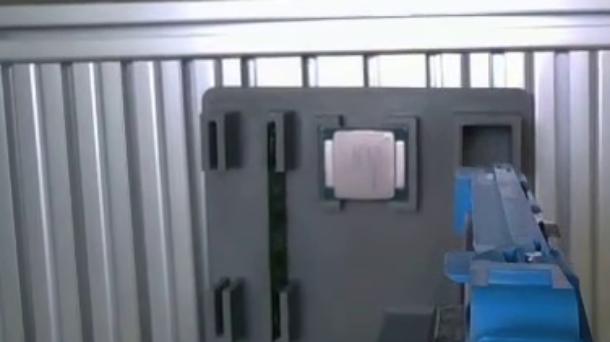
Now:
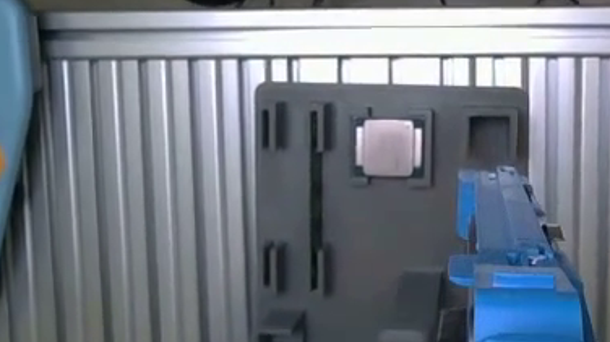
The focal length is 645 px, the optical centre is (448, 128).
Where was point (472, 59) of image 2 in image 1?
[465, 54]
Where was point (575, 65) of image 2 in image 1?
[589, 60]
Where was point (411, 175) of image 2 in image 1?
[392, 198]
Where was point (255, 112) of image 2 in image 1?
[201, 124]
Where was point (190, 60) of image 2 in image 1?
[124, 62]
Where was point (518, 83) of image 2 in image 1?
[521, 84]
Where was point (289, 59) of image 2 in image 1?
[243, 58]
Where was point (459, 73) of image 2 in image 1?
[450, 73]
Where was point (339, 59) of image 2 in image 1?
[304, 57]
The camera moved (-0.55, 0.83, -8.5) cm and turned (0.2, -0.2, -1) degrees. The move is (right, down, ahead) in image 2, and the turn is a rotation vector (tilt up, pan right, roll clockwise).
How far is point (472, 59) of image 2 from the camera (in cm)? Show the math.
In image 1: (465, 54)
Lens distortion: small
With the camera's turn undone = (465, 54) rotated by (-0.2, 0.2, 1) degrees = (469, 57)
Parallax in x = 469 - 472 = -3 px, too small to triangulate
Estimated depth ≈ 48.8 cm
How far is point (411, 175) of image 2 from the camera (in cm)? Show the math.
In image 1: (392, 198)
Lens distortion: small
With the camera's turn undone = (392, 198) rotated by (-0.2, 0.2, 1) degrees = (393, 199)
Parallax in y = 199 - 175 = 24 px
Pixels from centre = 199 - 128 = 71 px
Depth = (focal length × move down - pixels from centre × move ahead) / parallax = (645 × 0.83 - 71 × (-8.5)) / 24 = (535.35 - (-603.5)) / 24 = 1138.85 / 24 = 47.5 cm
